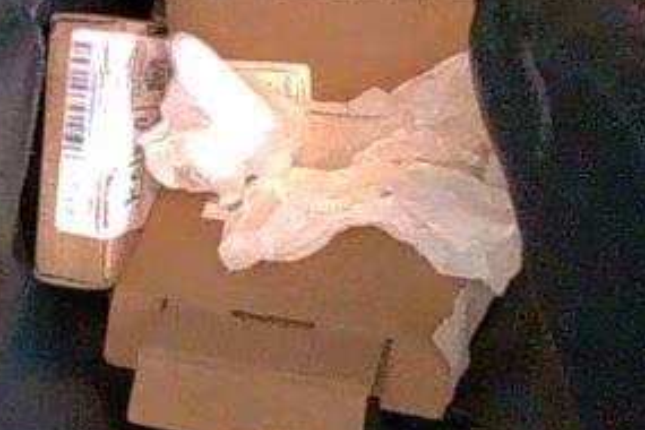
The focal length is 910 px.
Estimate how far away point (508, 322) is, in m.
0.395
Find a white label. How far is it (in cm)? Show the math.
Pixel: (121, 71)
Opposite edges: (97, 238), (123, 32)
Size in the image = √((123 − 97)² + (238 − 32)²) = 208 px
Physical size ≈ 9.4 cm
Distance = focal length × physical size ÷ size in the image = 910 × 9.4 ÷ 208 = 41.1 cm
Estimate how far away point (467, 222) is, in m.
0.399
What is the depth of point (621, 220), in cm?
6.9
